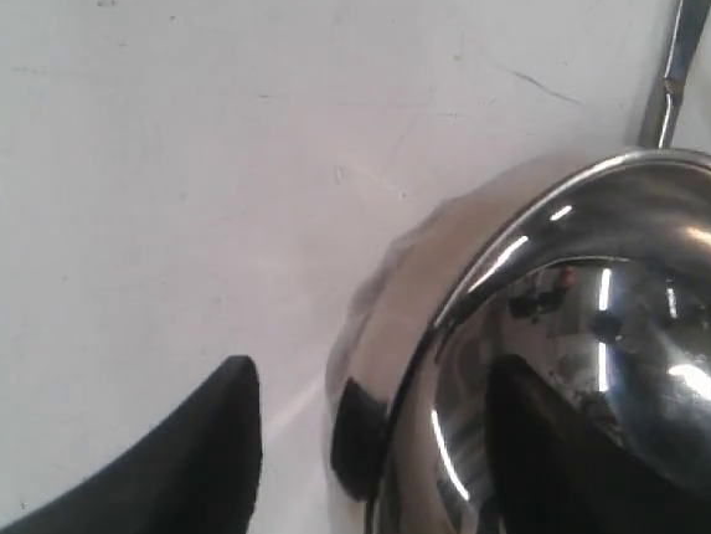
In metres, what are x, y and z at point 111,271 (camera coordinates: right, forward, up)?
(-0.054, 0.136, -0.001)

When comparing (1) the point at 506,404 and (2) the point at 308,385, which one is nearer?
(1) the point at 506,404

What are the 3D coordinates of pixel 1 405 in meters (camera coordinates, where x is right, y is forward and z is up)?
(-0.074, 0.132, -0.029)

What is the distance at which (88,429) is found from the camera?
5.55 inches

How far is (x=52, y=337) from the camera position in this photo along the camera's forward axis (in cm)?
13.4

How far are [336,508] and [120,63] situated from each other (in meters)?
0.127

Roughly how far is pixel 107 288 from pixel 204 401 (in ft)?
0.174

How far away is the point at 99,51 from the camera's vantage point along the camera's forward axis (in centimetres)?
12.6

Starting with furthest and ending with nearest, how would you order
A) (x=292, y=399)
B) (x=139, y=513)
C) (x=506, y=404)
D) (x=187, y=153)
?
(x=292, y=399) → (x=187, y=153) → (x=506, y=404) → (x=139, y=513)

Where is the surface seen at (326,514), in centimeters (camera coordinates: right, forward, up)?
(-0.8, 17.4, -6.8)

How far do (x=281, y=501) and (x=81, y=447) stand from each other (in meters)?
0.053

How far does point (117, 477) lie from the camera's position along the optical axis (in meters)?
0.078

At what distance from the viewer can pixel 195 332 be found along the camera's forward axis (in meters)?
0.148

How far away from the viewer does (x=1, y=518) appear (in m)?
0.136

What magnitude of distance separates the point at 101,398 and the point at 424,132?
4.06 inches

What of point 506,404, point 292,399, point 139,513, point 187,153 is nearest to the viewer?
point 139,513

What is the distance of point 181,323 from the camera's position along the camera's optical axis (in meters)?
0.146

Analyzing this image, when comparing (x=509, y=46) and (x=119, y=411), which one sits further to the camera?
(x=509, y=46)

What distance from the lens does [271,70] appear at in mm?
143

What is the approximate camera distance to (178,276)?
14.3cm

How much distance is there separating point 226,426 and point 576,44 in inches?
5.91

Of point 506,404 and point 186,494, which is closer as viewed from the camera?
point 186,494
